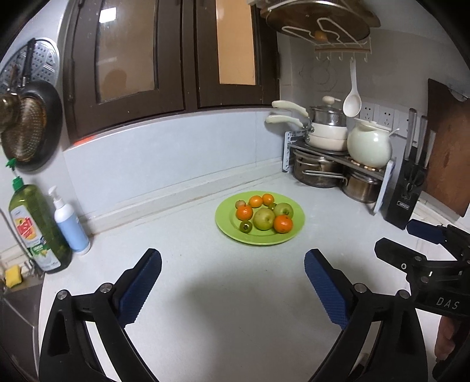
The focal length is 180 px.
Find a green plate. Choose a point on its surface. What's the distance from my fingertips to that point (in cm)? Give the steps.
Where the fingertips would meet: pixel (233, 246), depth ≈ 13.1 cm
Green plate: pixel (227, 222), depth ≈ 42.3 cm
Ahead = object depth - fingertip depth = 42.3 - 13.1 = 29.2 cm
Right of the fingertips ≈ -1.3 cm
Down from the fingertips ≈ 1.9 cm
Total distance = √(ahead² + right² + down²) = √(29.2² + (-1.3)² + 1.9²) = 29.3 cm
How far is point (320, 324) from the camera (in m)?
0.203
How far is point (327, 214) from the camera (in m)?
0.452
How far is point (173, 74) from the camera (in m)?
0.416
